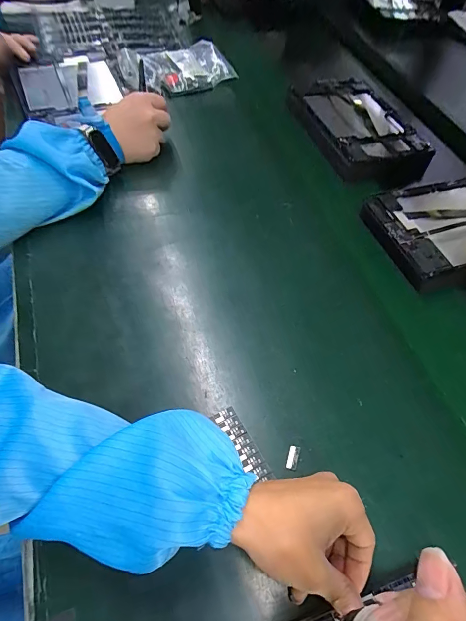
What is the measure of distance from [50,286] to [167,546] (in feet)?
1.014

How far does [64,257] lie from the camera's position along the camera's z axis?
0.419 metres

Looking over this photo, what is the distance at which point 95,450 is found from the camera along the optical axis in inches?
8.25

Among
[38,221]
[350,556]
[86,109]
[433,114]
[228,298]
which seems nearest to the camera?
[350,556]

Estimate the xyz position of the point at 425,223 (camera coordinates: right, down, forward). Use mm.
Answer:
(249, -106, 453)

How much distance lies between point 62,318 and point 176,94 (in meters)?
0.475

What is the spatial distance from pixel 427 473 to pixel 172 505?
227 millimetres

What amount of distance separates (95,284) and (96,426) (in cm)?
20.5

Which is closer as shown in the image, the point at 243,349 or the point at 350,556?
the point at 350,556

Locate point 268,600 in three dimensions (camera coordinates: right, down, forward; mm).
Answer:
(25, 215, 215)

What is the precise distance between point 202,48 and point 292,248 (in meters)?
0.545

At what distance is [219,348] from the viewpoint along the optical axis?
13.64 inches

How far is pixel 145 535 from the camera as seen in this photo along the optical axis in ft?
0.587

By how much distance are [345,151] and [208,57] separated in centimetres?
36.2

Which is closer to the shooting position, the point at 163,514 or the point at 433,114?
the point at 163,514

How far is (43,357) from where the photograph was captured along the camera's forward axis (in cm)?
35.3

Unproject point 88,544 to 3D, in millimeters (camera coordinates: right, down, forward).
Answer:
(-91, 147, 194)

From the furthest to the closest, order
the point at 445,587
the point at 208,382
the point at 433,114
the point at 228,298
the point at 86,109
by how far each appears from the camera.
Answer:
the point at 433,114 > the point at 86,109 > the point at 228,298 > the point at 208,382 > the point at 445,587

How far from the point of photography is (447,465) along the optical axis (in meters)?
0.275

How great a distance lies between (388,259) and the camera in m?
0.433

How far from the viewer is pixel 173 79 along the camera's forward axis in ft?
2.312

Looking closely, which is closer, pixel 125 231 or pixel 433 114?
pixel 125 231

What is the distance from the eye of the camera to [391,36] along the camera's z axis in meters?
1.013
